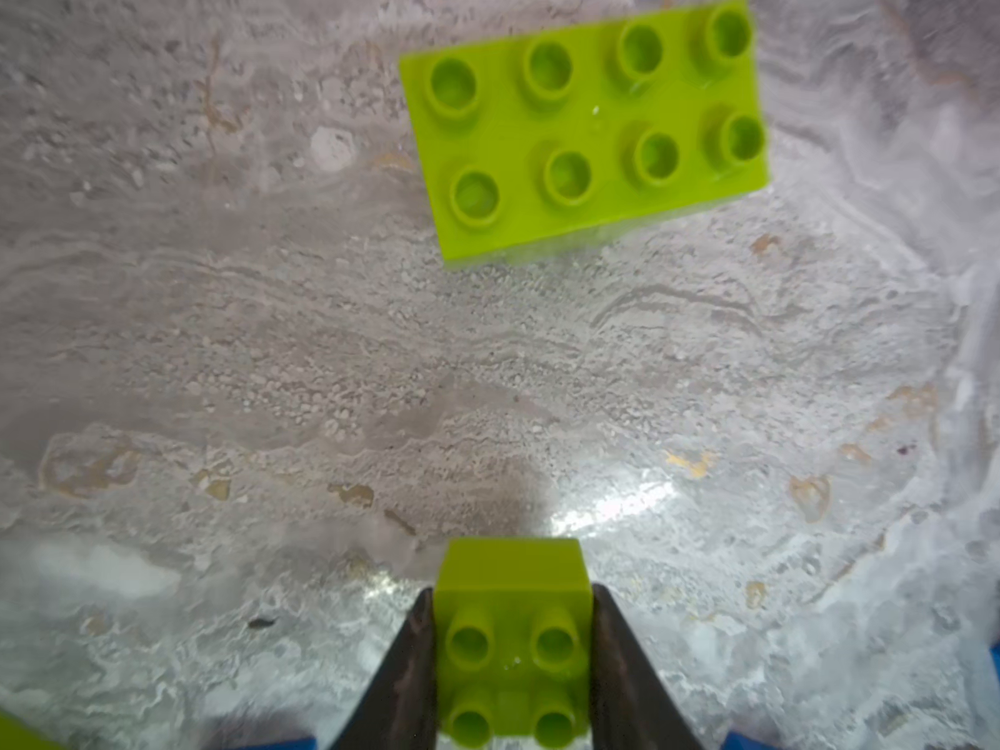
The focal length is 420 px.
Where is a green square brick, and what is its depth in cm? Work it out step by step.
Pixel: (588, 129)
Opposite edges: (422, 162), (757, 104)
Size in the image = sqrt((757 - 422)^2 + (162 - 104)^2) = 340 px
Actual size: about 6.2 cm
Depth = focal length * actual size / size in the image = 420 * 6.2 / 340 = 7.7 cm
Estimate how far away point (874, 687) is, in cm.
14.6
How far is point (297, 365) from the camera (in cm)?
10.8
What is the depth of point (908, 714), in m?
0.149
